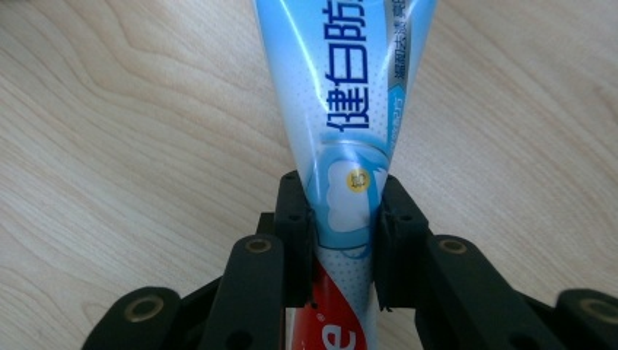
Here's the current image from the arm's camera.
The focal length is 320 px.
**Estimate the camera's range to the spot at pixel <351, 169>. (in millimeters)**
77 millimeters.

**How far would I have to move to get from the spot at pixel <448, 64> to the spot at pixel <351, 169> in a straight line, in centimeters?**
10.0 centimeters.

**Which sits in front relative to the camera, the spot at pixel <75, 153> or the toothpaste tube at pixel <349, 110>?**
The toothpaste tube at pixel <349, 110>.

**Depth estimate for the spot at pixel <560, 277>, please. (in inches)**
5.8 inches.

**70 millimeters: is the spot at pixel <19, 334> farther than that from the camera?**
Yes.

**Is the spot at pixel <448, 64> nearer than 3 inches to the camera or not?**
No.

